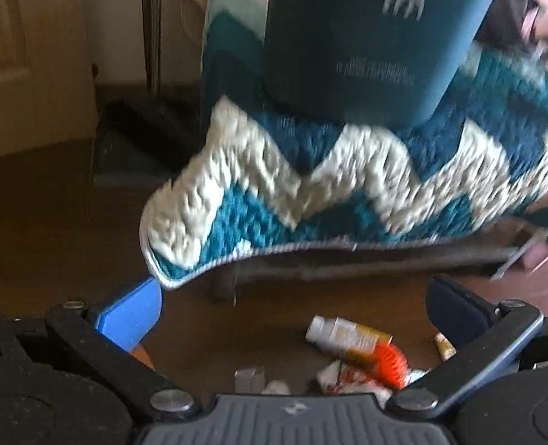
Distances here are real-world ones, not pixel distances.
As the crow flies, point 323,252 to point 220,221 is 0.260 m.
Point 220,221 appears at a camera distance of 0.440 m.
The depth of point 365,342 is 0.639 m.
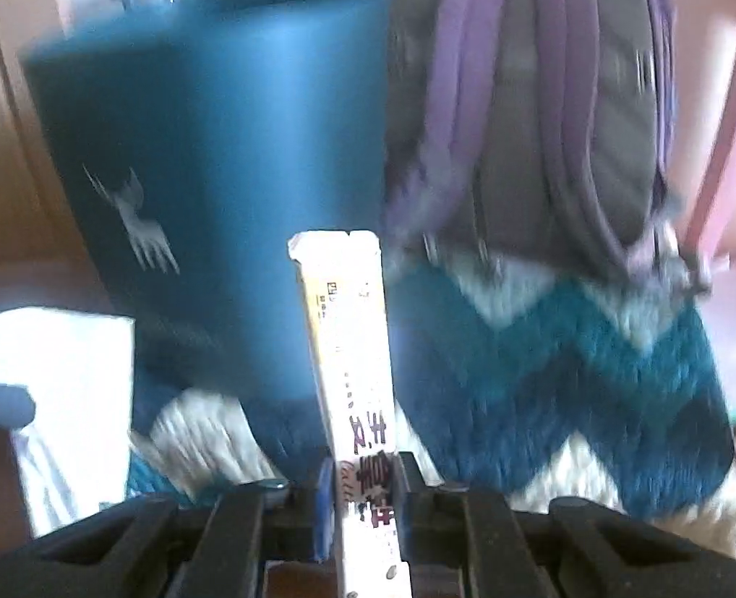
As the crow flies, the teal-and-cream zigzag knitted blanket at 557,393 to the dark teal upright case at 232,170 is 0.307 m.
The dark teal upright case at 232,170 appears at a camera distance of 0.270 m.
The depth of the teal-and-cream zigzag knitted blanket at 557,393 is 0.420 m.
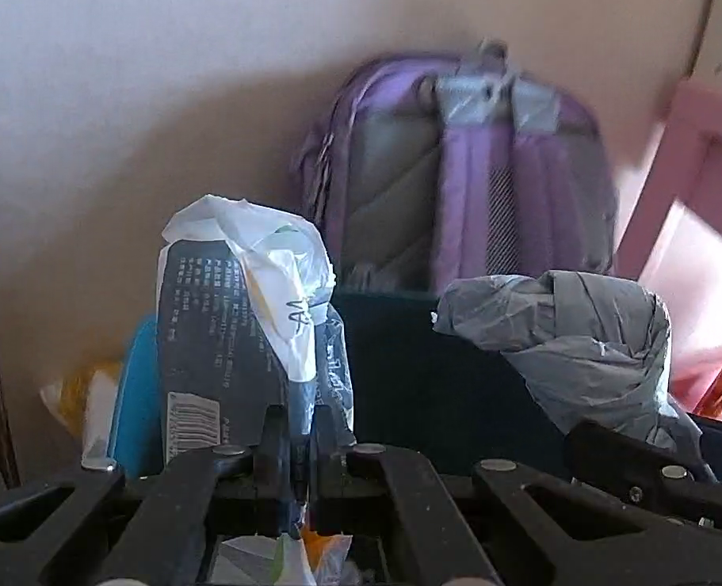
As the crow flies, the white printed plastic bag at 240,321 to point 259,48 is 0.438 m.
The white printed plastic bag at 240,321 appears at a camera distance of 0.134 m.
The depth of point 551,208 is 0.529 m.
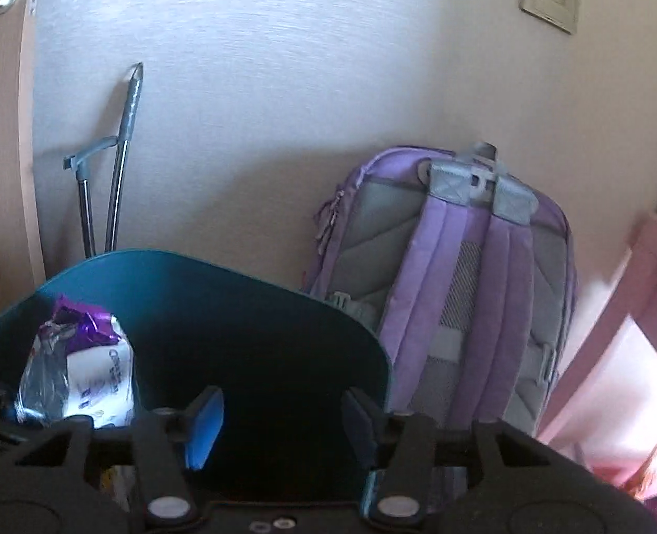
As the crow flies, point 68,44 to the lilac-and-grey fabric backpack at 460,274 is 0.649 m.
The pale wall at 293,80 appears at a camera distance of 0.455 m.
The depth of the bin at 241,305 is 0.275 m.
